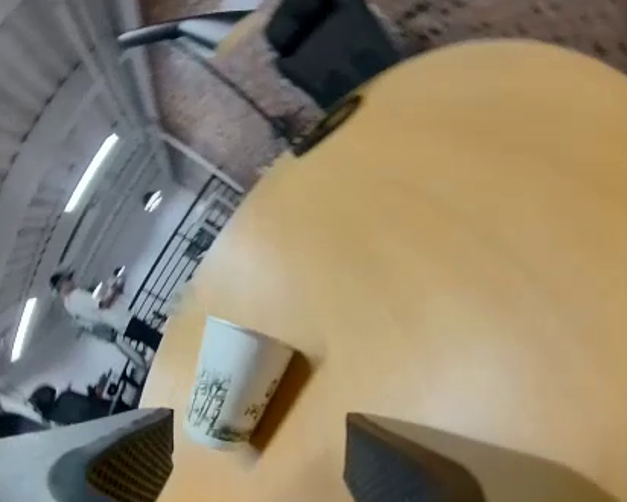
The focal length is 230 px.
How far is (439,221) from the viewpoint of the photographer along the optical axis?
0.168m

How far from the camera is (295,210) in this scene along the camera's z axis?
382 mm

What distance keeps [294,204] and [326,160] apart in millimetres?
101

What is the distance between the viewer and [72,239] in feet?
9.989

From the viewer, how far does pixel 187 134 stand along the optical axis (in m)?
3.566

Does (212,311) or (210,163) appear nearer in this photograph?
(212,311)

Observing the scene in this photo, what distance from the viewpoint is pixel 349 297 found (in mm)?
183

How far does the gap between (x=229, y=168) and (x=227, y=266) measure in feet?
13.934

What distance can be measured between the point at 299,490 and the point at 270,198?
21.45 inches

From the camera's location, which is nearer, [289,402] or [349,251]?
[289,402]

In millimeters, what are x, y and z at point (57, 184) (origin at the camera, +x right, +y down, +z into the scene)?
(-3815, -1318, 2214)

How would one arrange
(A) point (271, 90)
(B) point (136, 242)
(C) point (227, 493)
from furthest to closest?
(B) point (136, 242), (A) point (271, 90), (C) point (227, 493)

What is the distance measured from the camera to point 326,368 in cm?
15.1

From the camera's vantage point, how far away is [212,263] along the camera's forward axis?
62.4 cm

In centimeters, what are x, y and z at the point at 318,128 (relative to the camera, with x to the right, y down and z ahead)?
(2.2, -30.6, 56.9)

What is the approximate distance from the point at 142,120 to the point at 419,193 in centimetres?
525.0

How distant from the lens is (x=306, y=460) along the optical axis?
107mm

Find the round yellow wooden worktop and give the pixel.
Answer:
(499, 216)
